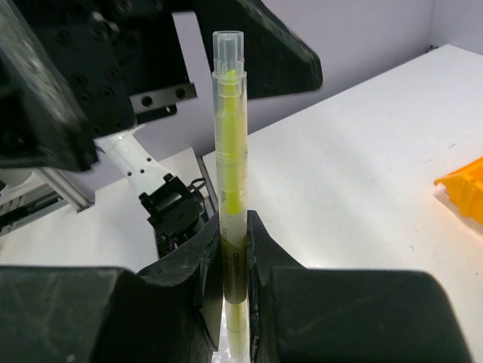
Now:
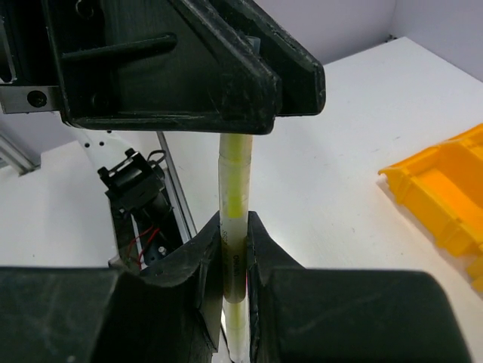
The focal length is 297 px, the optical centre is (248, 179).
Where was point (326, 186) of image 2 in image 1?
[375, 202]
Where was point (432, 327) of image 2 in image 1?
on the gripper
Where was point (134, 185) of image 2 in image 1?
[174, 210]
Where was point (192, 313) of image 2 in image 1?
on the gripper
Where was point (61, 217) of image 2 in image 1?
[111, 249]
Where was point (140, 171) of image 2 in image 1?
[180, 195]
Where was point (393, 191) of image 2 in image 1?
[455, 202]
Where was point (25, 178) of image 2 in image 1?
[81, 214]
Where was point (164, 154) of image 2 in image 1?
[204, 181]
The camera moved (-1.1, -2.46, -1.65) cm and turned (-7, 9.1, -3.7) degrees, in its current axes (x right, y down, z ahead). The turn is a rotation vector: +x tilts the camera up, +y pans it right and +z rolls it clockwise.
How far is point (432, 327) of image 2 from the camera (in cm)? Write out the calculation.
In image 1: it moves with the camera, so can't triangulate
Estimated depth ≈ 3.0 cm
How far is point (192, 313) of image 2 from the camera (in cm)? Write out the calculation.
In image 1: it moves with the camera, so can't triangulate
Estimated depth ≈ 6.4 cm
